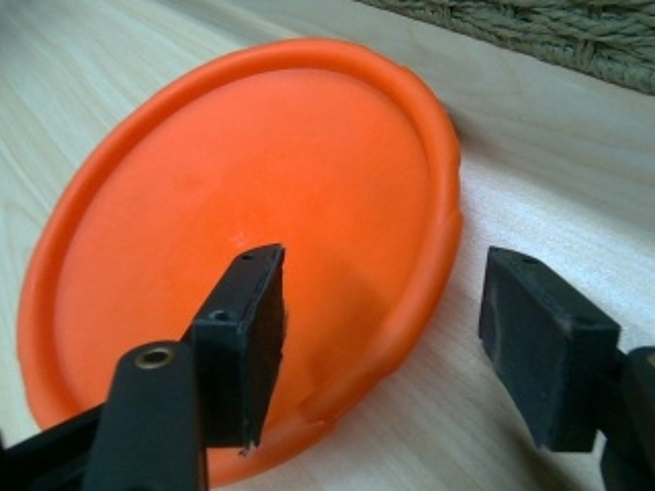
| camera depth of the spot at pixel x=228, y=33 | 22 centimetres |
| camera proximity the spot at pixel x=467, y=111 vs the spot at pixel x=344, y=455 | the spot at pixel x=344, y=455 |
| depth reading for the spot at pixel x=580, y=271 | 11 centimetres |
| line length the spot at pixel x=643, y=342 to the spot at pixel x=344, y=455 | 8 centimetres |
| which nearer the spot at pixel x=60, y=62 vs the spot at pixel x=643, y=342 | the spot at pixel x=643, y=342 |
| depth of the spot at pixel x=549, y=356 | 7 centimetres |
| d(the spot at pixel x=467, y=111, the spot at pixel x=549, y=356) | 10 centimetres |
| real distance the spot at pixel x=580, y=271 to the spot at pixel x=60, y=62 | 31 centimetres |
